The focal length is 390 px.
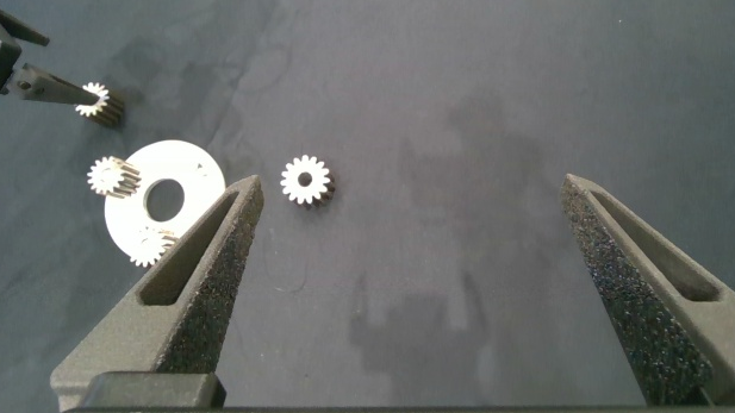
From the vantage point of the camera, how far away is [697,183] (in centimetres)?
37.1

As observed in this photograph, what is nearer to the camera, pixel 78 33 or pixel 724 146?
pixel 724 146

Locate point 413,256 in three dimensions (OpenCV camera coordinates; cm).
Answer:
(4.7, 5.1, 39.2)

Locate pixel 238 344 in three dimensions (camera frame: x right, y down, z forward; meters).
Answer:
(-0.131, 0.141, 0.397)

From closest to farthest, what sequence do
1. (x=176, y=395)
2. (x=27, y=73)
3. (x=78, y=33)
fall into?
1. (x=176, y=395)
2. (x=27, y=73)
3. (x=78, y=33)

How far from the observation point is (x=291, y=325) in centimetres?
39.4

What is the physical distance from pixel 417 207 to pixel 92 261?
0.36 metres

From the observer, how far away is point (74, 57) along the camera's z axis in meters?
0.49

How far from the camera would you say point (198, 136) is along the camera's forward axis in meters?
0.45

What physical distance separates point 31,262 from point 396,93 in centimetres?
45.4

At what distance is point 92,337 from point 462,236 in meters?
0.35

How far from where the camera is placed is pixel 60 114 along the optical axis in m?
0.48

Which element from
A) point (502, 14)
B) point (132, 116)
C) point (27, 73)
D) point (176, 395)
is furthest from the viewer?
point (132, 116)

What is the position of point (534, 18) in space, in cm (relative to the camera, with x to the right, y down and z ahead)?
(18.7, -21.1, 42.6)

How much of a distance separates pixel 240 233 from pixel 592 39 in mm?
456

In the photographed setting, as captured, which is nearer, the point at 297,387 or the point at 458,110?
the point at 297,387

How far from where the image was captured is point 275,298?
402 millimetres

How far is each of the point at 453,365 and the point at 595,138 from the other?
10.67 inches

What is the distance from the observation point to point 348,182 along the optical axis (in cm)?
41.5

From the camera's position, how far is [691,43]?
39.9 centimetres

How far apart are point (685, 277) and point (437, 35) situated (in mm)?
411

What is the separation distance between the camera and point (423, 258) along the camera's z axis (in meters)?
0.39

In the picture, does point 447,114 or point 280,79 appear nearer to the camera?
point 447,114
